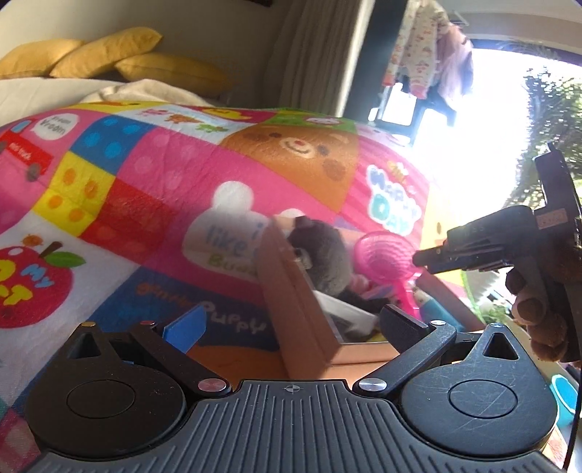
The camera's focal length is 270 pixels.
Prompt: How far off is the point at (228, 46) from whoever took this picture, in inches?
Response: ~34.1 in

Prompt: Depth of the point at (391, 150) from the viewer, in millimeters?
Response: ~477 mm

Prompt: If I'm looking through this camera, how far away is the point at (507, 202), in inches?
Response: ~53.2 in

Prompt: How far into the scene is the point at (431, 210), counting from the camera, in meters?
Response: ~0.497 m

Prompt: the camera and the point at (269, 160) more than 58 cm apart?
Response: no

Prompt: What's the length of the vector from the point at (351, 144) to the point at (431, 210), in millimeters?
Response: ~218 mm

